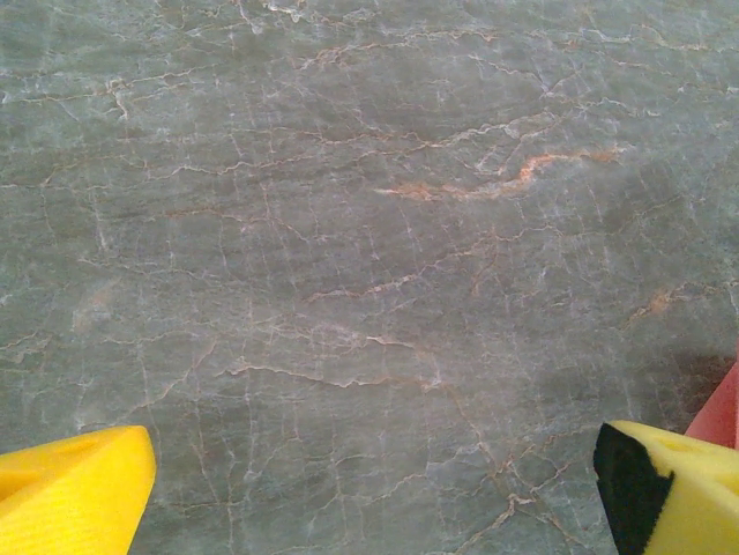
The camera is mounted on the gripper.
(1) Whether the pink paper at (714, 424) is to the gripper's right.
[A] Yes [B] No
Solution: [A] Yes
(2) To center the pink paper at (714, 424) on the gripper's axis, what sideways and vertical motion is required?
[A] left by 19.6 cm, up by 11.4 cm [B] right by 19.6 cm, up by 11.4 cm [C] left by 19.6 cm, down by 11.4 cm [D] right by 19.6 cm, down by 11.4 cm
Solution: [D] right by 19.6 cm, down by 11.4 cm
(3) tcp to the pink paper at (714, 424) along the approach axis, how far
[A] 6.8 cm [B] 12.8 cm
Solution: [B] 12.8 cm
